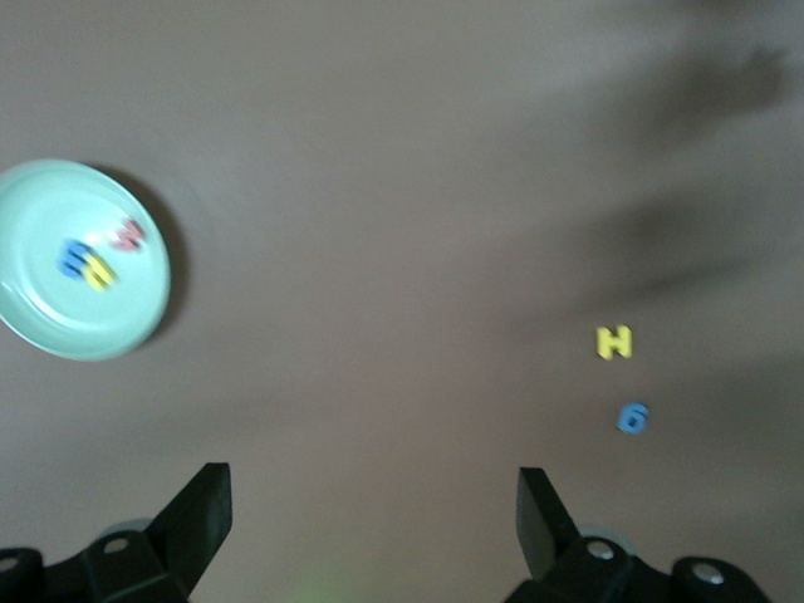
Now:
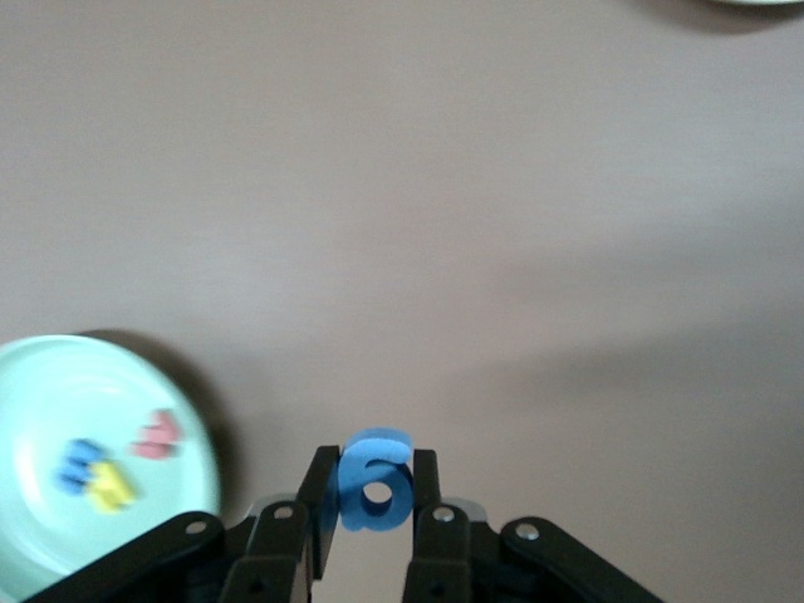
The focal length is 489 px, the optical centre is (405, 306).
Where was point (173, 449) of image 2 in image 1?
[140, 248]
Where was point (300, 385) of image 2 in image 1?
[226, 204]
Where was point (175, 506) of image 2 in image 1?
[142, 284]
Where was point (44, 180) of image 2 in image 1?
[38, 50]
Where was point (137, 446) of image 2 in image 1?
[115, 244]
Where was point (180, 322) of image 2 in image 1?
[143, 159]
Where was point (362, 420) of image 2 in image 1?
[267, 228]
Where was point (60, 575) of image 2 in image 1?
[65, 330]
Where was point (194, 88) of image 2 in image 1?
out of view
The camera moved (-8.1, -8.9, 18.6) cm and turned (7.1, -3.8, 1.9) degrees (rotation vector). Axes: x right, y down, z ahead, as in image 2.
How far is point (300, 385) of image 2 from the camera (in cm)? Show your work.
Same point in image 1: (226, 204)
Lens distortion: small
With the camera's turn undone = (226, 204) rotated by (-7.1, 3.8, -1.9) degrees = (262, 273)
Parallax in y = 273 - 385 = -112 px
Pixels from centre = 273 - 306 = -33 px
Depth = (focal length * move down - pixels from centre * move ahead) / parallax = (489 * (-8.9) - (-33) * 18.6) / (-112) = (-4352.1 - (-613.8)) / (-112) = -3738.3 / (-112) = 33.4 cm
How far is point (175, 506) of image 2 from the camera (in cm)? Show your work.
Same point in image 1: (142, 284)
Lens distortion: small
With the camera's turn undone = (142, 284) rotated by (-7.1, 3.8, -1.9) degrees = (182, 352)
Parallax in y = 352 - 506 = -154 px
Pixels from centre = 352 - 306 = 46 px
Depth = (focal length * move down - pixels from centre * move ahead) / parallax = (489 * (-8.9) - 46 * 18.6) / (-154) = (-4352.1 - 855.6) / (-154) = -5207.7 / (-154) = 33.8 cm
